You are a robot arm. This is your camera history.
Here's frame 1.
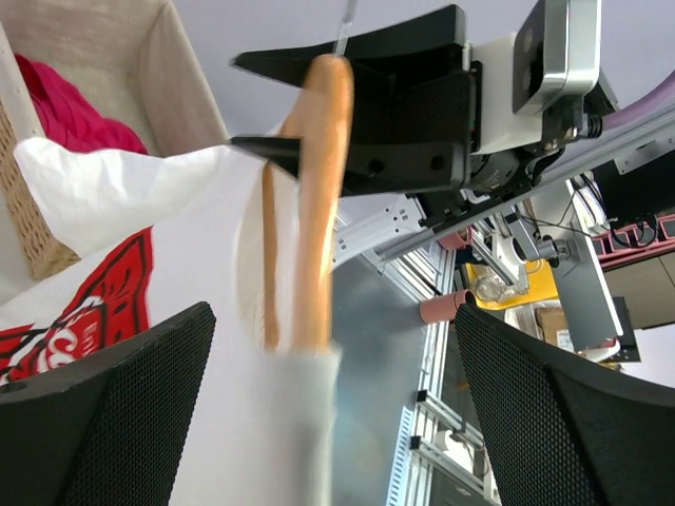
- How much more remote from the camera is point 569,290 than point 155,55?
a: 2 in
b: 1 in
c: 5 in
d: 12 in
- d
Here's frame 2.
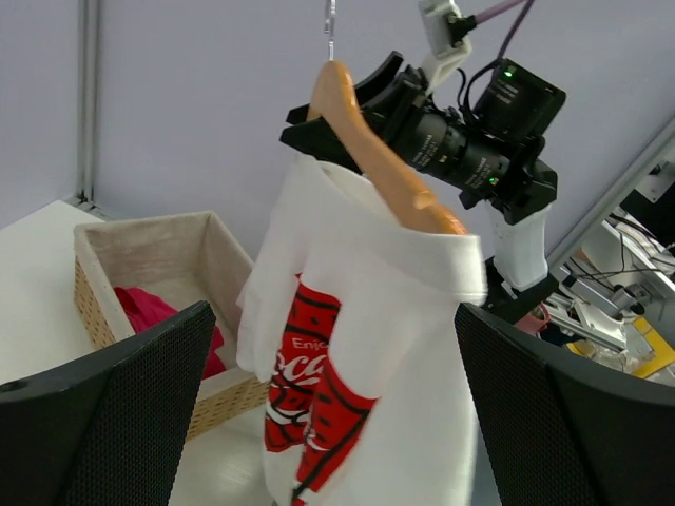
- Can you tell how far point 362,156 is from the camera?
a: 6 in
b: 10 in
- b
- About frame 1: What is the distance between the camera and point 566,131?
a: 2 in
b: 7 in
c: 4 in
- b
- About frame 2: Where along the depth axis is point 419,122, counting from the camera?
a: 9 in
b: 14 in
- b
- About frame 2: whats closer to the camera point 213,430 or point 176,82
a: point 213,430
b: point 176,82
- a
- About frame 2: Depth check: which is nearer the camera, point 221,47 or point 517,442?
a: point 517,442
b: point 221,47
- a
